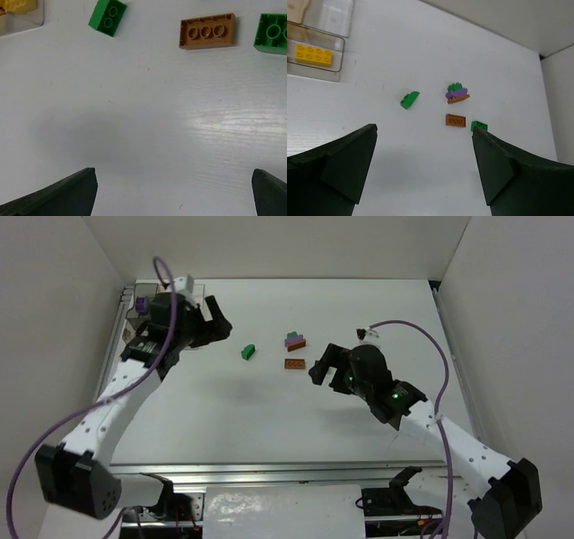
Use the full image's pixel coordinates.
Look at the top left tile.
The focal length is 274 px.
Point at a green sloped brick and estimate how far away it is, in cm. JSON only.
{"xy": [107, 14], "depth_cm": 36.1}
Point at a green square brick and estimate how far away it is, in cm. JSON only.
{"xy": [284, 33], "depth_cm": 24.9}
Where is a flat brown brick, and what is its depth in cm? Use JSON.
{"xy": [208, 31], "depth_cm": 30.4}
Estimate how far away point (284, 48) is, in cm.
25.1
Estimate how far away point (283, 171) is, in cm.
27.3
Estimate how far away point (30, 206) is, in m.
0.091
